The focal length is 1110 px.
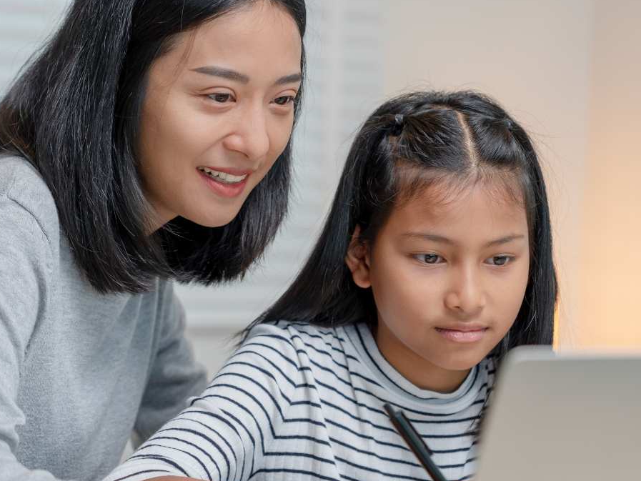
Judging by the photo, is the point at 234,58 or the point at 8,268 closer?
the point at 8,268

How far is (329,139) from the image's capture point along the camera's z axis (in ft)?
8.67

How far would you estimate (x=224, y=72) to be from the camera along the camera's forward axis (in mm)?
1084

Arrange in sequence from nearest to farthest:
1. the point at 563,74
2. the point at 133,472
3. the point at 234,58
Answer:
1. the point at 133,472
2. the point at 234,58
3. the point at 563,74

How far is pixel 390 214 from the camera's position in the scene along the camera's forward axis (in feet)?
3.76

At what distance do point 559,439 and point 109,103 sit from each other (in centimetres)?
68

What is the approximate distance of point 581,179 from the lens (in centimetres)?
306

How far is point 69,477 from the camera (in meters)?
1.16

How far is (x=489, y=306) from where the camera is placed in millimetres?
1085

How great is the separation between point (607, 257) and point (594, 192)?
192 millimetres

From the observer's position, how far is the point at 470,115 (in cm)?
119

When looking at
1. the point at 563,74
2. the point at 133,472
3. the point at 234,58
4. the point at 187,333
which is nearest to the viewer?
the point at 133,472

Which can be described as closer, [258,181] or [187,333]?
[258,181]

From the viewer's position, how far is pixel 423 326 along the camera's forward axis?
1.09 metres

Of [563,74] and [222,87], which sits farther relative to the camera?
[563,74]

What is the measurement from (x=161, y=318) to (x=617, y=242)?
71.8 inches

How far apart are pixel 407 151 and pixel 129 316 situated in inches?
14.6

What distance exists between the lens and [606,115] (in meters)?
2.99

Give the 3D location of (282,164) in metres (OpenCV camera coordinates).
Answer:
(-0.05, -0.09, 1.36)

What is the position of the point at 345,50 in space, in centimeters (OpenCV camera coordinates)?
(6, -45, 266)

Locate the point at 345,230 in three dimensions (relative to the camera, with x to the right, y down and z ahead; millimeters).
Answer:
(26, -10, 1171)

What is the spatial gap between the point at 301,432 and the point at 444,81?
188cm

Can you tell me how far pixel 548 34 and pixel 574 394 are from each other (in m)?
2.56
